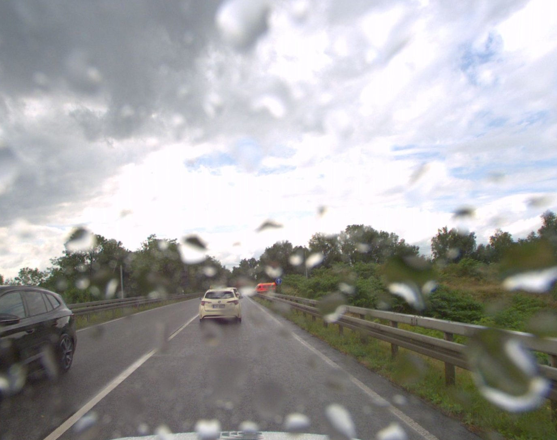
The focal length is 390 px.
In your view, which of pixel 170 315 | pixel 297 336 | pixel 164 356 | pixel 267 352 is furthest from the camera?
pixel 170 315

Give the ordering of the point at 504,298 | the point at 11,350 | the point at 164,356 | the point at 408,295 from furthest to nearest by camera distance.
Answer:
the point at 504,298 > the point at 408,295 > the point at 164,356 > the point at 11,350

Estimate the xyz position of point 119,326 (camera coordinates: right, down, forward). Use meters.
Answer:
(-6.41, 4.14, 14.65)

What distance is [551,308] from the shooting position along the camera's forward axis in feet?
166

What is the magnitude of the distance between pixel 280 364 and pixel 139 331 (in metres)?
7.44

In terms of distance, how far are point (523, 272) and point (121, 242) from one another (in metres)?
70.4

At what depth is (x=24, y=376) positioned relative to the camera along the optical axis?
16.5 feet

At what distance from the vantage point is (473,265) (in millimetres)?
65000

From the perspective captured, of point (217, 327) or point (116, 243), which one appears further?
point (116, 243)

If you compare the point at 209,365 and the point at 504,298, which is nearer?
the point at 209,365

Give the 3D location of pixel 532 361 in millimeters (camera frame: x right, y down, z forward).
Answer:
(2479, 1403, 4120)

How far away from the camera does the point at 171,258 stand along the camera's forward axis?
187 ft

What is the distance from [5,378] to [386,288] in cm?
2990

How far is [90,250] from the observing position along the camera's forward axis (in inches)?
2371

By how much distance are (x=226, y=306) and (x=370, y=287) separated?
18.4m

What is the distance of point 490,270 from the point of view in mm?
66835

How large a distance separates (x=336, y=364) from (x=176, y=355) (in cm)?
344

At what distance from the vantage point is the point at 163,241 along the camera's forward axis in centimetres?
6038

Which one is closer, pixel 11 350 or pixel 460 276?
pixel 11 350

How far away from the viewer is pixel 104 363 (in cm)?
714

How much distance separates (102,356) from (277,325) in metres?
7.84

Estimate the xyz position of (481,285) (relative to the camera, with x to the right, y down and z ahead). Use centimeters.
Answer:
(2812, 949, 5944)

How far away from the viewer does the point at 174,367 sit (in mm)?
6851
